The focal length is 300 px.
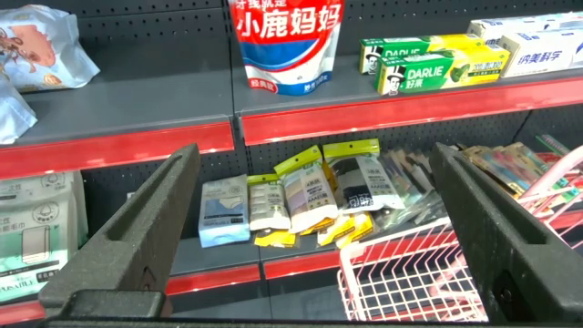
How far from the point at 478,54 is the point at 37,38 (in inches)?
23.95

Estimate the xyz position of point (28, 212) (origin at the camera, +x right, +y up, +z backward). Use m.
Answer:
(-0.588, -0.110, -0.676)

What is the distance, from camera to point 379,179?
75.6cm

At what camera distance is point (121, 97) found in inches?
17.63

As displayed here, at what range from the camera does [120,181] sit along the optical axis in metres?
0.825

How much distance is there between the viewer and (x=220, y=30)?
0.611 metres

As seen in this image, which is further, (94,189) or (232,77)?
(94,189)

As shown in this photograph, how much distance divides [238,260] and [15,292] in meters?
0.459

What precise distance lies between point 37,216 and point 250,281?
497mm

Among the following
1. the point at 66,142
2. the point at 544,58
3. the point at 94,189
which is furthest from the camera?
the point at 94,189

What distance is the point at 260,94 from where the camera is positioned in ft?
1.439

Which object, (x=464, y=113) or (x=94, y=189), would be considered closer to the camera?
(x=464, y=113)

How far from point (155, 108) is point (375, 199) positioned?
1.679ft

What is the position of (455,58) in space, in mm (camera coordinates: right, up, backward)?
(226, 145, -421)

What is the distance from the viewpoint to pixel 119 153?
0.390 m

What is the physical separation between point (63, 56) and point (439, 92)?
546mm

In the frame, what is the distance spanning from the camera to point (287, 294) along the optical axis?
3.291 ft

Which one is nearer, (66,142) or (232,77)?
(66,142)

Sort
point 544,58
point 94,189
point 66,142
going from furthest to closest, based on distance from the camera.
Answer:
point 94,189 → point 544,58 → point 66,142

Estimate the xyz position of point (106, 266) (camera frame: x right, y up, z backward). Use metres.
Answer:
(-0.046, -0.026, -0.075)

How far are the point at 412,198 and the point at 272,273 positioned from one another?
39.9 cm

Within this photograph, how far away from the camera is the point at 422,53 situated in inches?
18.06

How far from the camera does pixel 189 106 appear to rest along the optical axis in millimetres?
421
